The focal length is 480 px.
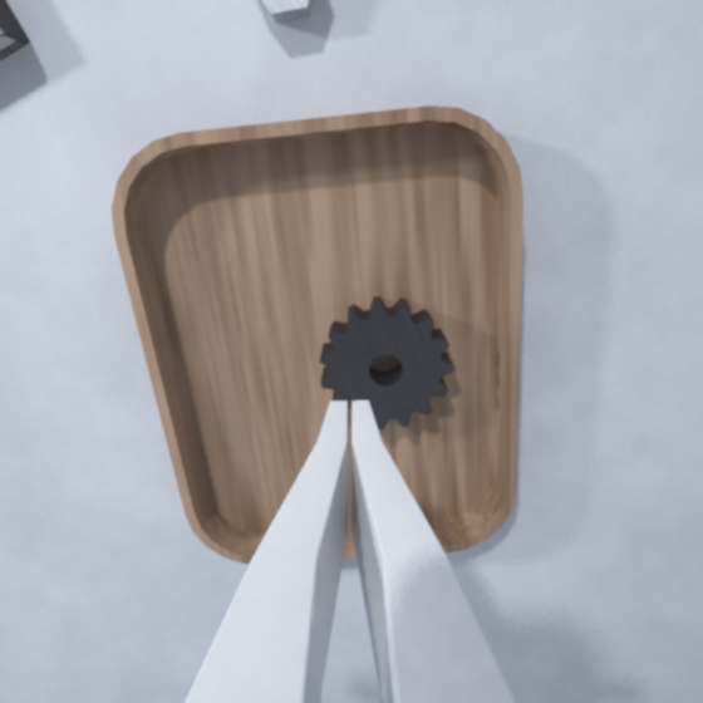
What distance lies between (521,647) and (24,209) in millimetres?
303

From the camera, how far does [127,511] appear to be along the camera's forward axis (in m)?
0.224

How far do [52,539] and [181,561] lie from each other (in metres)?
0.062

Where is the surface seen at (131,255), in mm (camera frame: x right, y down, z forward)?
(-76, -33, 165)

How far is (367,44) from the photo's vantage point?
160 millimetres

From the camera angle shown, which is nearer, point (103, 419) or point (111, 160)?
point (111, 160)

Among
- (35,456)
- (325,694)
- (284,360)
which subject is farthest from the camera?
(325,694)

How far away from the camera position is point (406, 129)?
165mm

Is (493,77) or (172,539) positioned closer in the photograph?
(493,77)

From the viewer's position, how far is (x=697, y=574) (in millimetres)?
232

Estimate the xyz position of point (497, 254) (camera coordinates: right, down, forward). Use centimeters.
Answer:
(5.4, -3.6, 17.8)

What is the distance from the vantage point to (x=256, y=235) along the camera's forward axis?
7.00 inches

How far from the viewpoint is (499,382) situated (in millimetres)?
192

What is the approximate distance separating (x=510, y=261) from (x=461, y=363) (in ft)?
0.155

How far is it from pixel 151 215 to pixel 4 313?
0.250 feet

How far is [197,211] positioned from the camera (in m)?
0.175

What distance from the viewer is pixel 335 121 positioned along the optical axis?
15.0cm

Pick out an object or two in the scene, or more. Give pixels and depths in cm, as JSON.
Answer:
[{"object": "tray", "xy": [294, 268], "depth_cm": 18.2}, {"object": "gear", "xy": [397, 340], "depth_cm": 17.6}]
